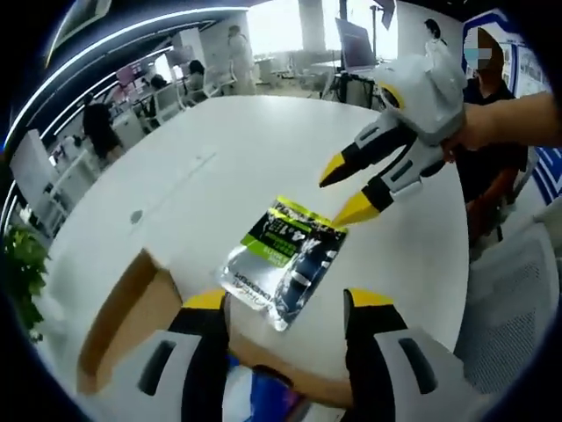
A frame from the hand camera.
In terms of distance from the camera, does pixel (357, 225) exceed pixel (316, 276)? Yes
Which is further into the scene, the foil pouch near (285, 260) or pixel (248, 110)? pixel (248, 110)
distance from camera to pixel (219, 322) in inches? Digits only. 2.8
